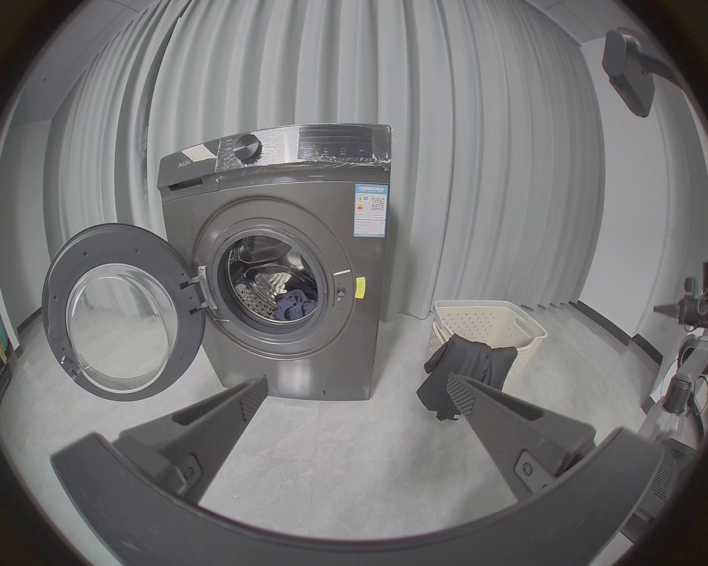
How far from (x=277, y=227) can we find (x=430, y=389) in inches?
23.76

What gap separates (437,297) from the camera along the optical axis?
3.811 ft

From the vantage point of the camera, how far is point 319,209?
0.380 metres

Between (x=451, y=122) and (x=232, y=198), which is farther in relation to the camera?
(x=451, y=122)

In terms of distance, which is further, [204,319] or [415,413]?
[415,413]

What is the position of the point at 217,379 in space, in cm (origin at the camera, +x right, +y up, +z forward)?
(-59.3, -42.9, 66.7)

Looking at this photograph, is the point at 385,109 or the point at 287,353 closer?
the point at 287,353

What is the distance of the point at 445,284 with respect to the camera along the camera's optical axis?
1.106m

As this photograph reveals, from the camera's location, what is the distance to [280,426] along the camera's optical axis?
53.5 centimetres

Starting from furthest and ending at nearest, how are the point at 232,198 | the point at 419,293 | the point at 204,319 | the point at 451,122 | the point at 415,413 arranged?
the point at 419,293, the point at 451,122, the point at 415,413, the point at 204,319, the point at 232,198

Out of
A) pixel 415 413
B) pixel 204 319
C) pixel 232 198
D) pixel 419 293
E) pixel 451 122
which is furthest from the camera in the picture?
pixel 419 293

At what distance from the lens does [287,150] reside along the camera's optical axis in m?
0.324

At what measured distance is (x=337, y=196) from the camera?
36.9 centimetres

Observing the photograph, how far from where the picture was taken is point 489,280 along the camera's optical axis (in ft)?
3.710

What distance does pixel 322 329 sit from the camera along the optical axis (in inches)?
19.92

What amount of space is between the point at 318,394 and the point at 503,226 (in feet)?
4.455

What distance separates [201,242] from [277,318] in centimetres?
33.8

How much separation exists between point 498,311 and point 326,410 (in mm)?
783

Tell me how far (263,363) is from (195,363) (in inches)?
20.77

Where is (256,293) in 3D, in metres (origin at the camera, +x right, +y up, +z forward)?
(-0.425, -0.051, 0.775)

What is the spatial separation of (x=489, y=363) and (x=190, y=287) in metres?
0.822

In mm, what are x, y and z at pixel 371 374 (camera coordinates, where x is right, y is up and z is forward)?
(57, -300, 578)

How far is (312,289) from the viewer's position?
2.586ft
